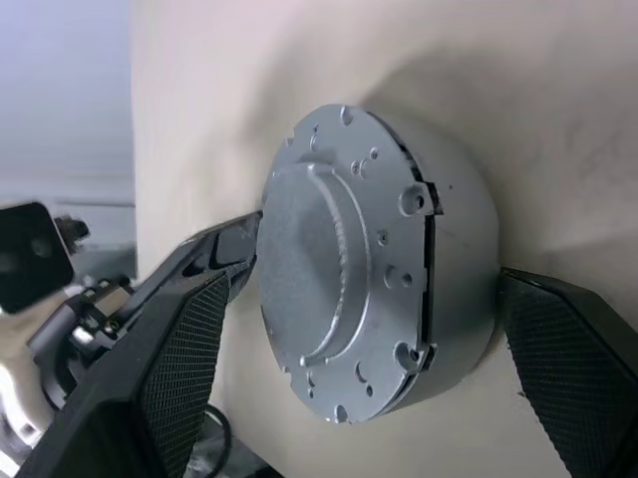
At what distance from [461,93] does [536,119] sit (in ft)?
0.078

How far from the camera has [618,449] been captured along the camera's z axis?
0.198 ft

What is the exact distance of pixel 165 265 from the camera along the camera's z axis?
161 millimetres

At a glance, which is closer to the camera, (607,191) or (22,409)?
(607,191)

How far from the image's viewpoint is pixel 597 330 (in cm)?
6.6

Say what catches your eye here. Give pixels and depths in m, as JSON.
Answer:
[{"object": "motor housing", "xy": [454, 249], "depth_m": 0.083}]

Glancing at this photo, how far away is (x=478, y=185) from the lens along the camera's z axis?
3.60 inches

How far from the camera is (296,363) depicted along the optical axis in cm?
12.3

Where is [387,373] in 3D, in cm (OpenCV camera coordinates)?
(1.6, 3.0, 8.8)

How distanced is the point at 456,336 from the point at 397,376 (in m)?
0.016

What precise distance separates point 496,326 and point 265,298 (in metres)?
0.077

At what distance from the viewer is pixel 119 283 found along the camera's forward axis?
16.4cm

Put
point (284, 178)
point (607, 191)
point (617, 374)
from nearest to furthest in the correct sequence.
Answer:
point (617, 374) < point (607, 191) < point (284, 178)

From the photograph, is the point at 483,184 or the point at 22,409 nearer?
the point at 483,184

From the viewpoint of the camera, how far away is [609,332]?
0.065m

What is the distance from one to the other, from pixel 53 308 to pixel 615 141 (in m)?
0.200

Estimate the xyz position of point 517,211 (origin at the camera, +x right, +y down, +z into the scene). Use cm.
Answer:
(5.2, -0.7, 10.1)

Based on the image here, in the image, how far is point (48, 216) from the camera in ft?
0.554
